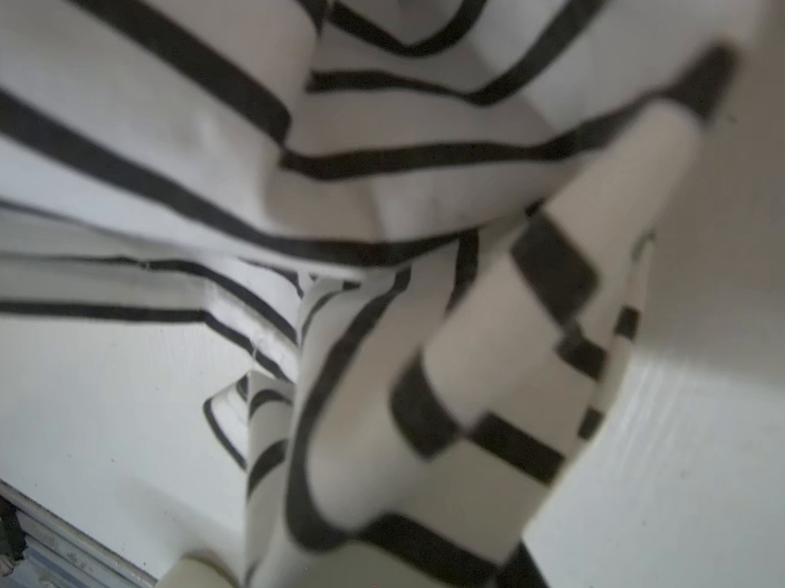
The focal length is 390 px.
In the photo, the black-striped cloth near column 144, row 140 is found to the left of the gripper.
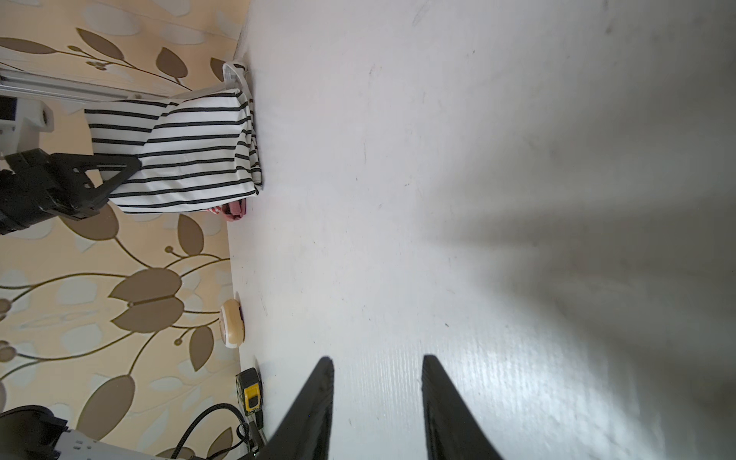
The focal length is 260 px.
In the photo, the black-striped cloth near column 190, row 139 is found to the left of the gripper.
